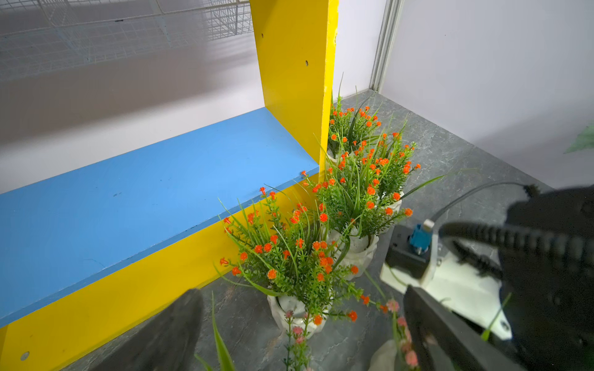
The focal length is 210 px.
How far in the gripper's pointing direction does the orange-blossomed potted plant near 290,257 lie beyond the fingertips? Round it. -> The remaining forward travel before the fingers are even with the orange-blossomed potted plant near 290,257 is 10 cm.
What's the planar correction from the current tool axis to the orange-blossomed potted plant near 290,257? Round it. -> To center the orange-blossomed potted plant near 290,257 on the tool axis, the gripper moves 1 cm left and 8 cm down.
